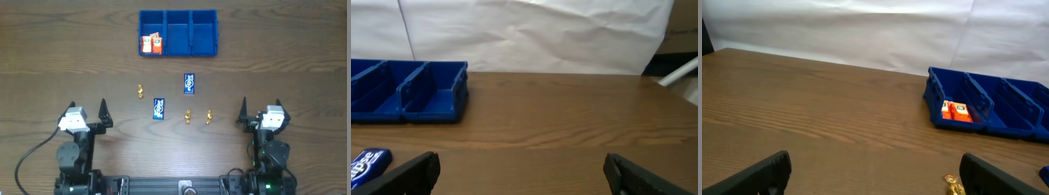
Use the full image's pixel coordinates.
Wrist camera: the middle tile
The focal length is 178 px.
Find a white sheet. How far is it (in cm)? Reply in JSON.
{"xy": [529, 32], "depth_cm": 54.1}
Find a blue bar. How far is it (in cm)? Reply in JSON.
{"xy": [367, 162], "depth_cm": 24.2}
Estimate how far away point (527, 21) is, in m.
0.522
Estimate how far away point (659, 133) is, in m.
0.378
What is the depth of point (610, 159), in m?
0.095
